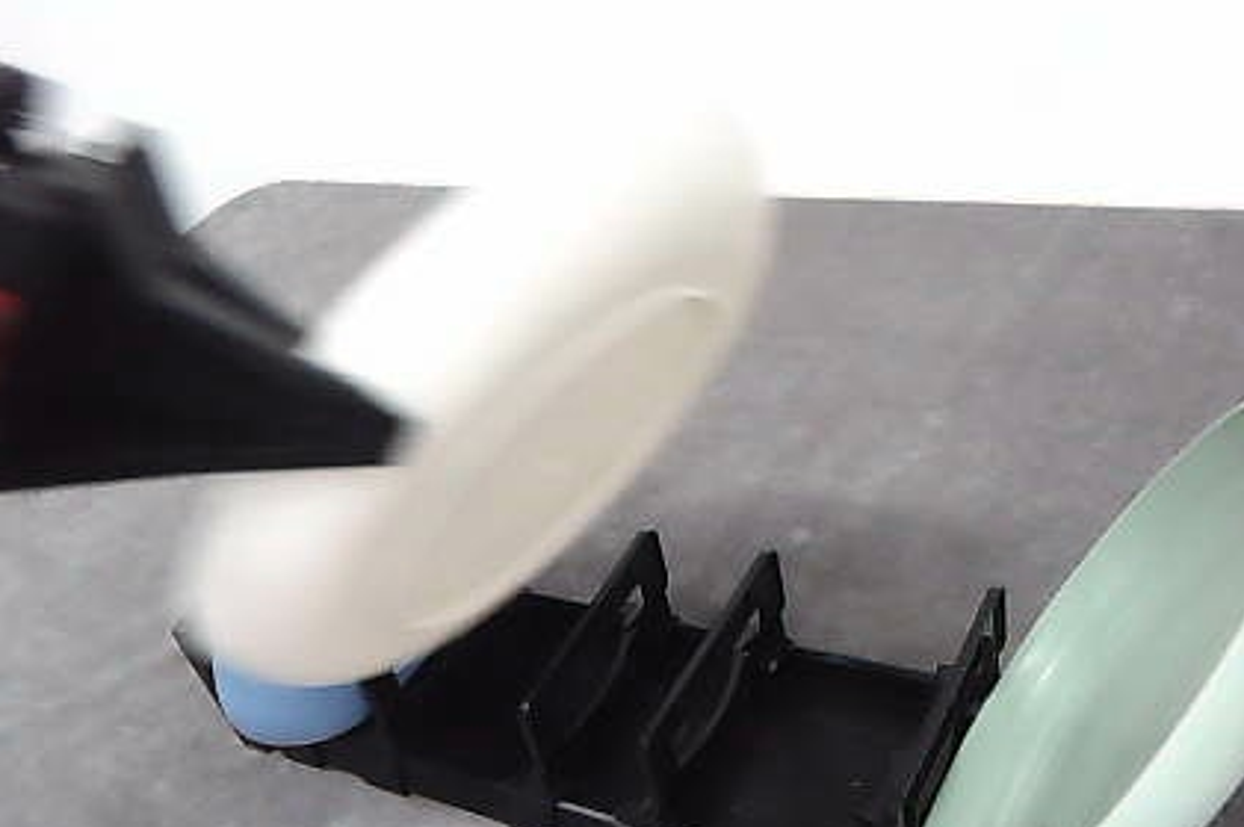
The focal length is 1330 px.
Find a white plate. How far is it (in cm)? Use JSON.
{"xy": [509, 403], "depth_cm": 32.0}
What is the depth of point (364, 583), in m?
0.342
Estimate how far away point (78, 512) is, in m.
0.828
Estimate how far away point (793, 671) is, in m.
0.557
